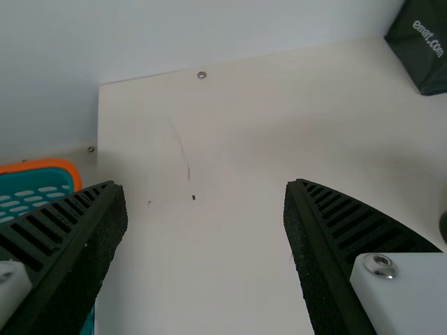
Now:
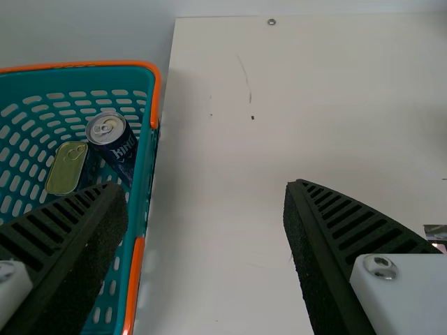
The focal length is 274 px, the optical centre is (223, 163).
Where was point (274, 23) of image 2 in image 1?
[204, 76]
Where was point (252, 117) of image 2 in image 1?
[194, 198]
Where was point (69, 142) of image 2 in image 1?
hidden
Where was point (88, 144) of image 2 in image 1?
hidden
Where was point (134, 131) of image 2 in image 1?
hidden
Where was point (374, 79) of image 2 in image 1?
[316, 126]
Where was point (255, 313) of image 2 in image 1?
out of view
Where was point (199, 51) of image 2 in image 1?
[128, 123]
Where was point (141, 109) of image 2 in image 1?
hidden
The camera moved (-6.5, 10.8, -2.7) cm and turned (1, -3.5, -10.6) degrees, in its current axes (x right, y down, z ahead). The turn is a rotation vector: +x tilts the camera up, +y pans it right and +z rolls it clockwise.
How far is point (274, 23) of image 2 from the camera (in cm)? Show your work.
Match in image 1: (204, 76)
Lens distortion: small
Without the rotation = (204, 76) rotated by (-1, 3.5, 10.6) degrees = (237, 81)
Shift in y = 81 - 23 = 58 px
Pixels from centre = 81 - 163 = -82 px
Depth = (focal length * move down - pixels from centre * move ahead) / shift = (274 * 10.8 - (-82) * (-2.7)) / 58 = (2959.2 - 221.4) / 58 = 2737.8 / 58 = 47.2 cm
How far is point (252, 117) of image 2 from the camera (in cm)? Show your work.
Match in image 1: (194, 198)
Lens distortion: small
Without the rotation = (194, 198) rotated by (-1, 3.5, 10.6) degrees = (204, 198)
Shift in y = 198 - 117 = 81 px
Pixels from centre = 198 - 163 = 35 px
Depth = (focal length * move down - pixels from centre * move ahead) / shift = (274 * 10.8 - 35 * (-2.7)) / 81 = (2959.2 - (-94.5)) / 81 = 3053.7 / 81 = 37.7 cm
